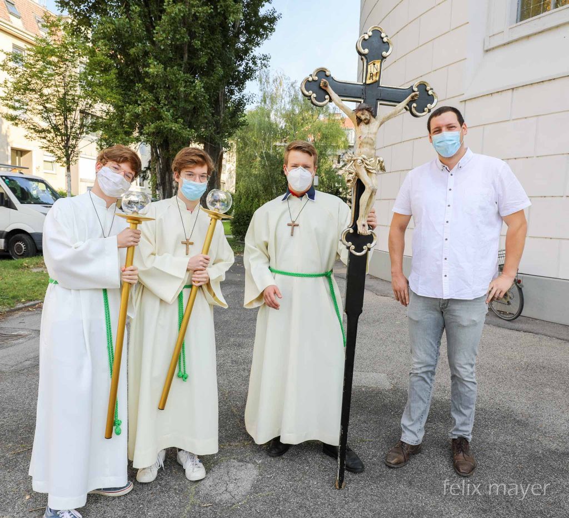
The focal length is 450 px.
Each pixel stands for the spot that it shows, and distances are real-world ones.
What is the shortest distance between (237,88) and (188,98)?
128 inches

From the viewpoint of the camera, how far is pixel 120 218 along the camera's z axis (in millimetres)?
2633

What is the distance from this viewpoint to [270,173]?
2400cm

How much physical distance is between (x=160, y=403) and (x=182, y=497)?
1.78ft

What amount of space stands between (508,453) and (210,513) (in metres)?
2.07

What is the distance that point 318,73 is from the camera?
2646mm

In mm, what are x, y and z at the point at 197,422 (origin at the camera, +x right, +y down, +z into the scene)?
(-545, 1025, 2805)

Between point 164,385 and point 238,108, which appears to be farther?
point 238,108

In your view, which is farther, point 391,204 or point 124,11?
point 124,11

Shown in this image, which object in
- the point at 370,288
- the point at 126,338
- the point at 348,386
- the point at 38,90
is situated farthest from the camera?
the point at 38,90

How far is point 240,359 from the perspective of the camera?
4.91 m

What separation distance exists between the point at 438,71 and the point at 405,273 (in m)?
3.79

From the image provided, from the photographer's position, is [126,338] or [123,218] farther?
[126,338]

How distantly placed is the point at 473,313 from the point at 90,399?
2304 mm

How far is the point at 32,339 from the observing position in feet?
18.1

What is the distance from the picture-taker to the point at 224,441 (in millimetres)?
3232

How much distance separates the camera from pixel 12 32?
2611 cm

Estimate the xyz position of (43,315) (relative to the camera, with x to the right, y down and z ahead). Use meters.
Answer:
(-1.35, 0.32, 2.49)

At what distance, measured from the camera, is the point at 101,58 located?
40.2 ft

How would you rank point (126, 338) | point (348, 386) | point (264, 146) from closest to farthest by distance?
point (348, 386)
point (126, 338)
point (264, 146)

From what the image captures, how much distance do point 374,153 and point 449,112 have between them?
0.67 metres

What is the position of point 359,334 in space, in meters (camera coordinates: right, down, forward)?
(1.00, 1.01, 5.96)

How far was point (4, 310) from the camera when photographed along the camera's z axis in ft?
21.9
